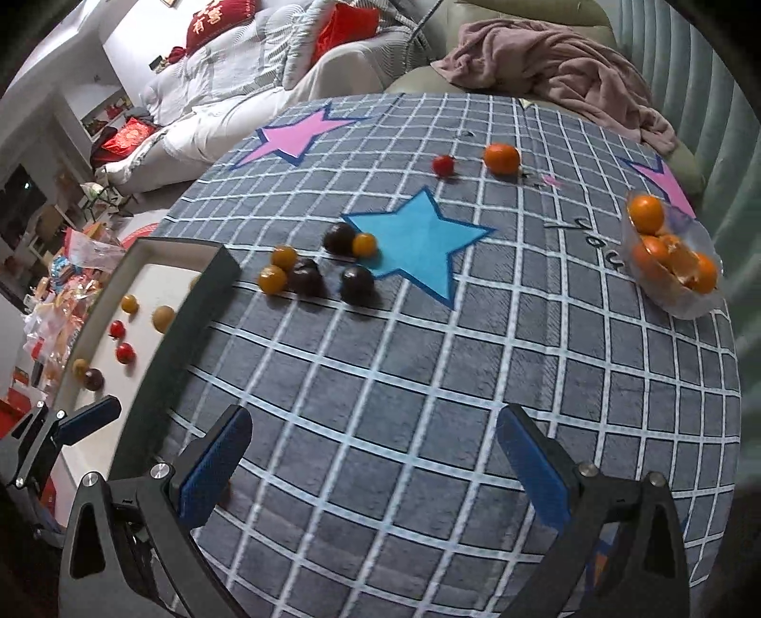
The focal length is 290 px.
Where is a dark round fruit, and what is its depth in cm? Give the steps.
Location: (339, 236)
Edge pixels: (335, 254), (342, 222)
Size in the image = sqrt((342 - 335)^2 + (254 - 222)^2) = 33 px
Physical size: about 2.6 cm
Depth = focal length * physical size / size in the image = 290 * 2.6 / 33 = 22.8 cm
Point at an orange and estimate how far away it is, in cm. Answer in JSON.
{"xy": [500, 157], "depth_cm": 23.1}
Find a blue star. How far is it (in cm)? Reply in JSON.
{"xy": [418, 241], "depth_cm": 22.4}
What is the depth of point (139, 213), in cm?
175.1
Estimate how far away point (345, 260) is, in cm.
22.7
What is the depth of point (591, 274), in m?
0.18
